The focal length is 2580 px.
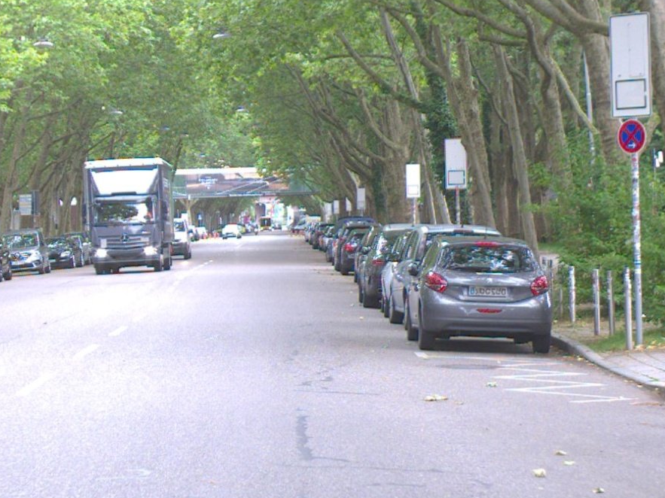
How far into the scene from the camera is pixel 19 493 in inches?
602

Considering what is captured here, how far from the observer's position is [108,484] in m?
15.8

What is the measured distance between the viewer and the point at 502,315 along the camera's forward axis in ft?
107

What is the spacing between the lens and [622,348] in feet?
103

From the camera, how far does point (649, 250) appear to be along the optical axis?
127 feet

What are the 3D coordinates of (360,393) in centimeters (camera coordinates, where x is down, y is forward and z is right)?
(134, 2399, 26)

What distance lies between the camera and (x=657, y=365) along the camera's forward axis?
2890 cm

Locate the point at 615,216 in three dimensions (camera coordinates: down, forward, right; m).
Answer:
(-0.49, 38.70, 4.21)

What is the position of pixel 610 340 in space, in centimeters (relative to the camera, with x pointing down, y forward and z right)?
(114, 3261, 348)

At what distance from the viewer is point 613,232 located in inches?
1517

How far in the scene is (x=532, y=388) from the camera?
25326mm

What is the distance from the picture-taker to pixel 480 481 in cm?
1606
